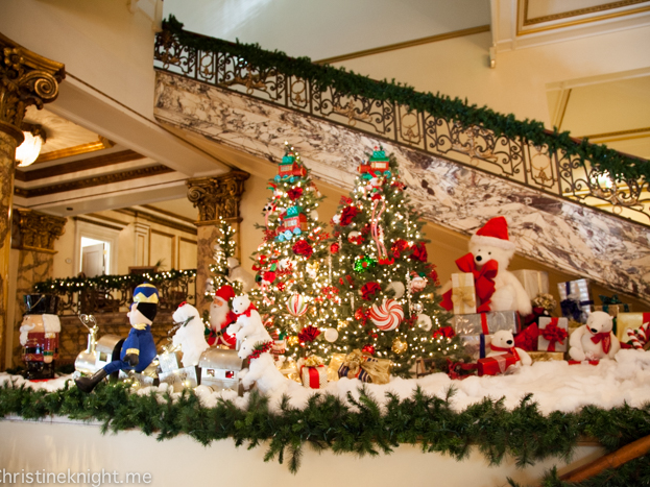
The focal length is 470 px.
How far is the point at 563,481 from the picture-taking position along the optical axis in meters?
2.07

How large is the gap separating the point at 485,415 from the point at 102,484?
2290 millimetres

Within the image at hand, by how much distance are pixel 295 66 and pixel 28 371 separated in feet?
18.6

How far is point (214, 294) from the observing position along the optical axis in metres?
6.45

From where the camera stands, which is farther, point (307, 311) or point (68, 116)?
point (68, 116)

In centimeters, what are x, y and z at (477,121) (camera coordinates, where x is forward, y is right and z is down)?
(649, 214, -171)

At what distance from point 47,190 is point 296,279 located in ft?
29.1

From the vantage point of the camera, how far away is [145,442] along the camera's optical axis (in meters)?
2.83

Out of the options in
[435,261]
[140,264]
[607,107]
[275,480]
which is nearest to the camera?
[275,480]

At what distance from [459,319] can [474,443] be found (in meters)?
3.18

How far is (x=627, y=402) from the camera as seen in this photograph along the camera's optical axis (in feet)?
8.26

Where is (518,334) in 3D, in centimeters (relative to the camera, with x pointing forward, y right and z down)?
(526, 220, 103)

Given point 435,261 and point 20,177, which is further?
point 20,177

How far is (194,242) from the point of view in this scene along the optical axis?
1790 centimetres

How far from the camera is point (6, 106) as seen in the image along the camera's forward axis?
5.17 meters

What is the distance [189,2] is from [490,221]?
10555 mm

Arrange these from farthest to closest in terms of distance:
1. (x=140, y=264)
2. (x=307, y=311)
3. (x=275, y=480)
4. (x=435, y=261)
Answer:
(x=140, y=264) > (x=435, y=261) > (x=307, y=311) > (x=275, y=480)

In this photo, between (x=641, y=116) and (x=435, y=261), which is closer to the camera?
(x=435, y=261)

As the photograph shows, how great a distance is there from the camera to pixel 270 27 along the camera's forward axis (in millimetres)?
11230

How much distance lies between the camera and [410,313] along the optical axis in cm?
485

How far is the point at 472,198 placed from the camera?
636cm

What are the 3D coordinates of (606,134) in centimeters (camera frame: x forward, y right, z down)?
(1137, 697, -271)

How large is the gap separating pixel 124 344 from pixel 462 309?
3.67 meters
